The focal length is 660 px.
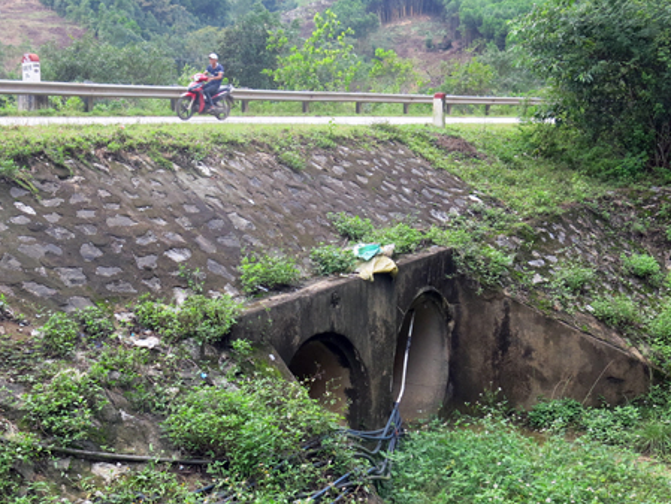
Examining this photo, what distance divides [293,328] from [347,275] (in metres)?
1.29

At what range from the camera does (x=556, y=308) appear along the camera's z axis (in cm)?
989

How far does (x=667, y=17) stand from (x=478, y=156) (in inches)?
165

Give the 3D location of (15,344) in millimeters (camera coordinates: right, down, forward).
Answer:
(-2309, 671, 4626)

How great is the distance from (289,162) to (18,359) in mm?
5882

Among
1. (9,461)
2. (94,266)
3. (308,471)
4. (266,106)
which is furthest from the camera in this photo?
(266,106)

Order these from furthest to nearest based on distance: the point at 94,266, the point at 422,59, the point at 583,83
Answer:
the point at 422,59
the point at 583,83
the point at 94,266

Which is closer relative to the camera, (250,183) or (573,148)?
(250,183)

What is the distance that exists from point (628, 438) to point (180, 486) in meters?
6.38

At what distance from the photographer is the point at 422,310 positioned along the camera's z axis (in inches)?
388

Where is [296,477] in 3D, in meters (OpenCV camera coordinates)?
(-0.28, 1.58, 4.70)

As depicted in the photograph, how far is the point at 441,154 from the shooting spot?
13.7 meters

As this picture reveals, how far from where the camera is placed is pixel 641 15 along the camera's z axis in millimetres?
12483

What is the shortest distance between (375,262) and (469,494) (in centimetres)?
278

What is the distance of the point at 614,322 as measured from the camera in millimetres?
9992

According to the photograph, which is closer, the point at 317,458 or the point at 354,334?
the point at 317,458

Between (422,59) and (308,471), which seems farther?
(422,59)

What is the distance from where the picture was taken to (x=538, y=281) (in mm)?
10291

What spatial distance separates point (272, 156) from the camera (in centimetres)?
971

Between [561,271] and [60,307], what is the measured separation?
774 cm

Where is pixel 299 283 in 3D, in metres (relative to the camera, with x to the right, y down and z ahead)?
(-0.39, 0.34, 7.16)

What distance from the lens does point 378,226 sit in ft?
32.0

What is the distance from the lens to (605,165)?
13.9 metres
